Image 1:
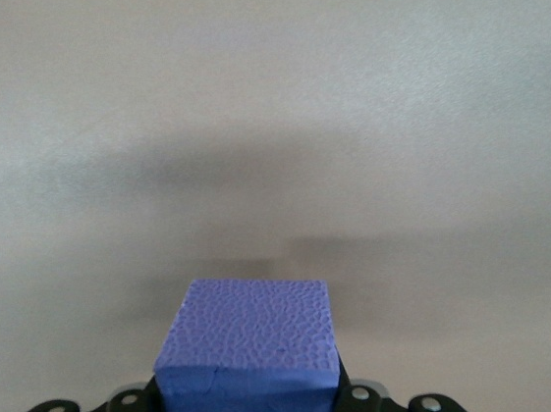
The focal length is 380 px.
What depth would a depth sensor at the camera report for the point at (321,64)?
19.8 cm
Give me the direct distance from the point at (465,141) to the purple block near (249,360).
15.7 cm
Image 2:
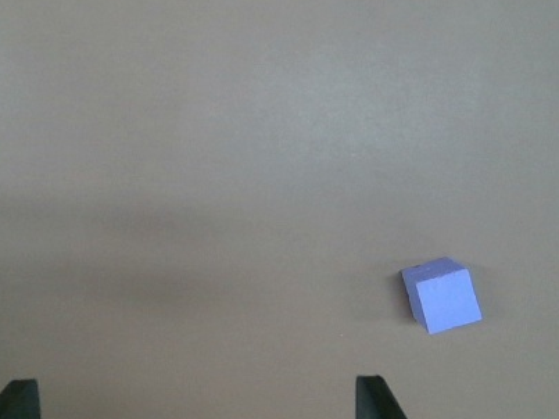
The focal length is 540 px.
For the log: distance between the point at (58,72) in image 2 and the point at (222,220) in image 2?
25.8 cm
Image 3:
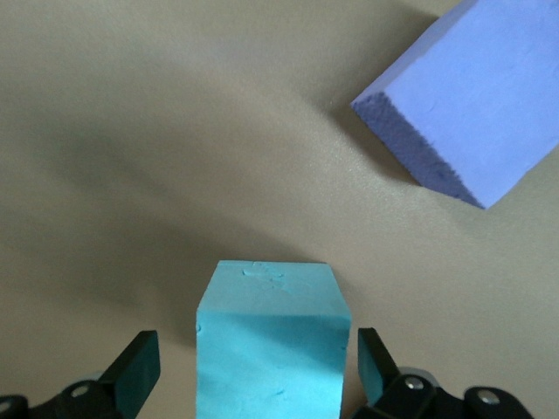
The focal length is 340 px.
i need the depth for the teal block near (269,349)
13.3 cm
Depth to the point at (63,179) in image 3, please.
17.5 cm
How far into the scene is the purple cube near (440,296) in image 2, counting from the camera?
59.6 cm
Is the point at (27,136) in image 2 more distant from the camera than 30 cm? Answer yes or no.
yes
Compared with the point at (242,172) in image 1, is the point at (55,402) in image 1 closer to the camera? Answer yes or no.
yes
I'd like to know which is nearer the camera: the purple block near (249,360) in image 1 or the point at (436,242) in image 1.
the purple block near (249,360) in image 1
